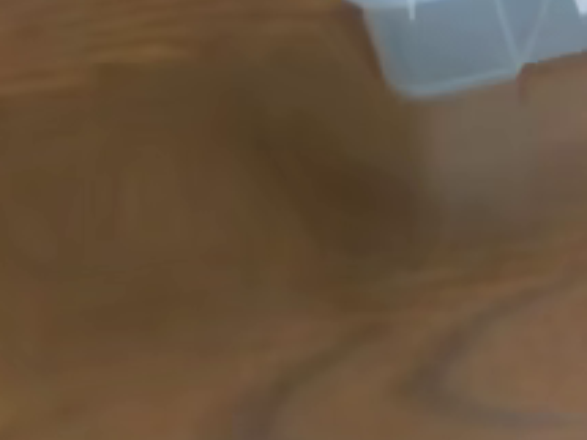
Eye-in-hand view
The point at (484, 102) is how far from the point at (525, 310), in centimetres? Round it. 12 cm
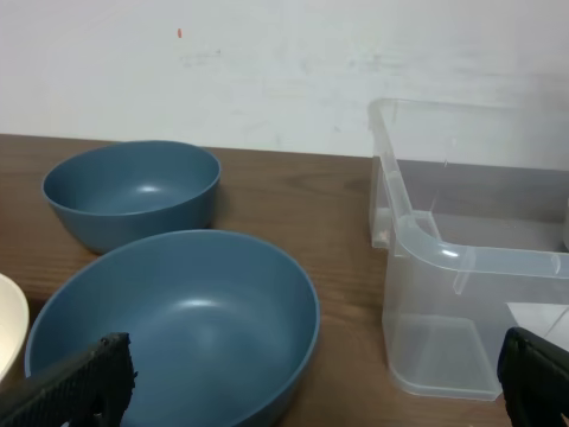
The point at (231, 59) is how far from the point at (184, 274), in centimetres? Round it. 35 cm
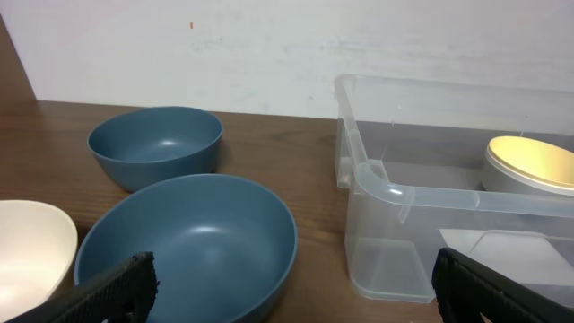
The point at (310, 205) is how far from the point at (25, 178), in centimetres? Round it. 39 cm
